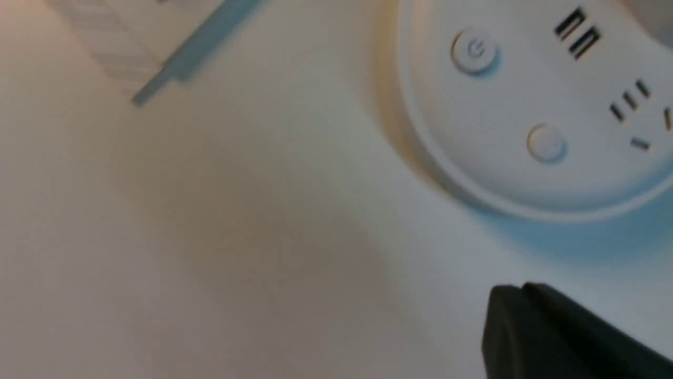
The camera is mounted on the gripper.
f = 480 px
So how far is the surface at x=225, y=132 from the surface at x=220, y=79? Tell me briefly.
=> approx 2.3 cm
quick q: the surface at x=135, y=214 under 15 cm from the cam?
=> no
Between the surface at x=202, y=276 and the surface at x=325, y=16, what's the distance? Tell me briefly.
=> The distance is about 12.4 cm.
